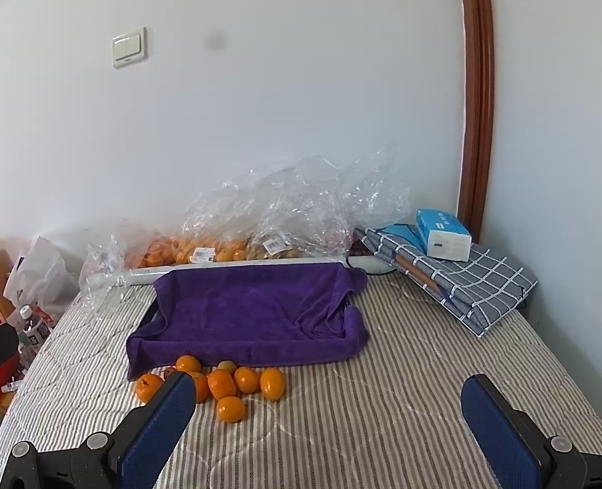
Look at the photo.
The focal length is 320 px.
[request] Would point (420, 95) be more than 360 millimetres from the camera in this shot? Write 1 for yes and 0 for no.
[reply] 1
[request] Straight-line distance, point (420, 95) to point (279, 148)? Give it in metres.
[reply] 0.352 metres
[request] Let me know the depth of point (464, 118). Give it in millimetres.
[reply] 666 millimetres
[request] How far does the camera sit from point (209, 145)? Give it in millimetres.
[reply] 669 millimetres
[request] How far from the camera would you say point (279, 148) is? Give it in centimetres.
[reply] 68.3 centimetres
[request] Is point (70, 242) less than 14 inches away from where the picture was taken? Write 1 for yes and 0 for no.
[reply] 0
